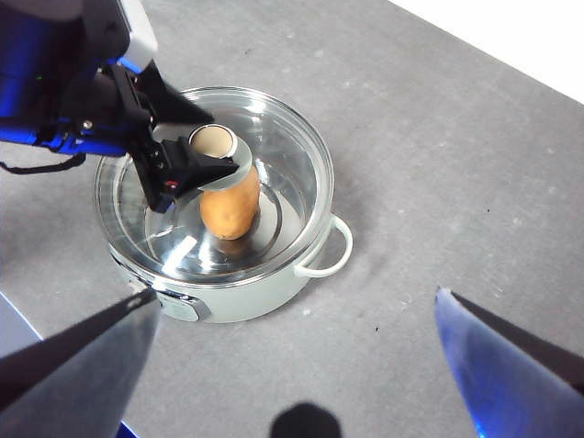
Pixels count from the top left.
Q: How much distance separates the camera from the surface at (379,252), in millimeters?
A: 543 millimeters
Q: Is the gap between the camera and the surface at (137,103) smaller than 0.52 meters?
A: yes
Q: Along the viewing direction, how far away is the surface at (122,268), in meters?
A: 0.41 meters
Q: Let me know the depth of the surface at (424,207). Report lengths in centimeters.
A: 58 centimeters
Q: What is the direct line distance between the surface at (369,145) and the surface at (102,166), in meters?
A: 0.37 meters
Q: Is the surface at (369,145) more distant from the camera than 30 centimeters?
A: yes
